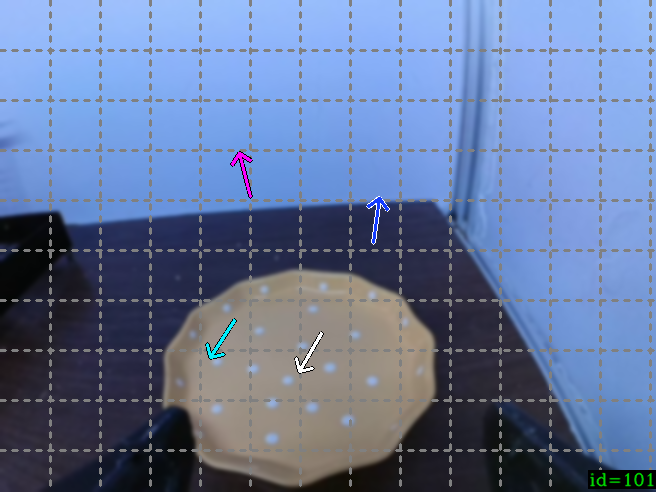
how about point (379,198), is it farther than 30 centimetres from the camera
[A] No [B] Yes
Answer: B
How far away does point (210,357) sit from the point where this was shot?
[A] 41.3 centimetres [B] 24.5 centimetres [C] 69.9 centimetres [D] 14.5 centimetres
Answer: B
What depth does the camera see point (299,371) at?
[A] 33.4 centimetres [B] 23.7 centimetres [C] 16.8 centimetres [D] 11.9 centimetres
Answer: B
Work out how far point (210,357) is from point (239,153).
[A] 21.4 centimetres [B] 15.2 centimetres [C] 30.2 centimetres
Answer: C
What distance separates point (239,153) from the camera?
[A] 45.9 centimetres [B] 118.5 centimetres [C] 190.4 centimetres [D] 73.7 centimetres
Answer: A
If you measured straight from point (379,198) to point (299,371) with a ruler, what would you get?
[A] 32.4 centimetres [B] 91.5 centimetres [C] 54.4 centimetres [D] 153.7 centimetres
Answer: A
